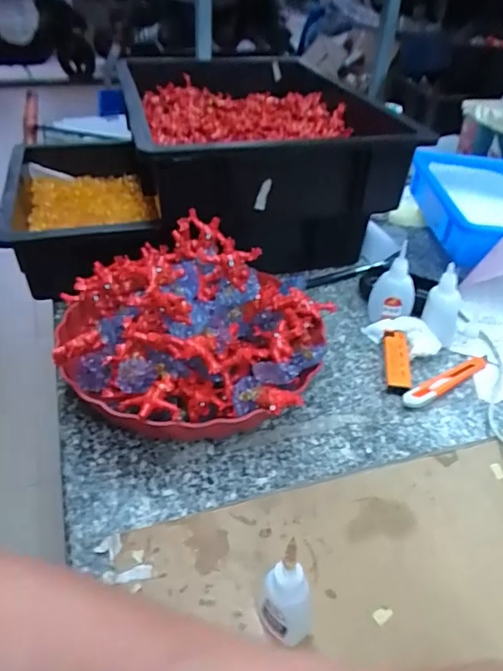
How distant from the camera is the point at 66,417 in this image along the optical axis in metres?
0.461

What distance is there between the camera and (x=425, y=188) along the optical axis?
28.67 inches

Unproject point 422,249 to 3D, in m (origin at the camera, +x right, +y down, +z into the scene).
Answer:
(0.243, -0.122, 0.736)

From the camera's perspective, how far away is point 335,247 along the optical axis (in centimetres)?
65.8

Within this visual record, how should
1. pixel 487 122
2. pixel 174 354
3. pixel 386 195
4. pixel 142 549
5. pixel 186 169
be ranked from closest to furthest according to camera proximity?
1. pixel 142 549
2. pixel 174 354
3. pixel 186 169
4. pixel 386 195
5. pixel 487 122

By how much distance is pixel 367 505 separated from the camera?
1.281 ft

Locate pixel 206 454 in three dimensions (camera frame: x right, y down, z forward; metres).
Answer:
(-0.038, 0.100, 0.434)

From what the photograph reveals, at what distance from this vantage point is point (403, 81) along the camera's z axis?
125.5cm

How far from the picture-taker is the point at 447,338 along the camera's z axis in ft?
1.834

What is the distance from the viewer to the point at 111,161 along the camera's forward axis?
75.2 centimetres

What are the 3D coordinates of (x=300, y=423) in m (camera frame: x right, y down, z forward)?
(0.044, 0.079, 0.468)

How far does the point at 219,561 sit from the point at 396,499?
5.57 inches

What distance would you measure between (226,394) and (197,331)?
0.204 feet

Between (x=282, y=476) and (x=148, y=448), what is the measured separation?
115 millimetres

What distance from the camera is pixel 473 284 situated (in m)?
0.605

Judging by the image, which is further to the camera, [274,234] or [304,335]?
[274,234]

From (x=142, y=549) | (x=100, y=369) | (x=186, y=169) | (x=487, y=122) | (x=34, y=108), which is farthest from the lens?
(x=34, y=108)

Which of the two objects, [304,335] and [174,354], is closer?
[174,354]

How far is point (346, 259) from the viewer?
2.249ft

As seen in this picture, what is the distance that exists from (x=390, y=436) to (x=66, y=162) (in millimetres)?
589

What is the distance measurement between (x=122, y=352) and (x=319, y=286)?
0.304 metres

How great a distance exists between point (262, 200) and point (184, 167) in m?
0.090

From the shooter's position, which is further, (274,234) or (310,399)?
(274,234)
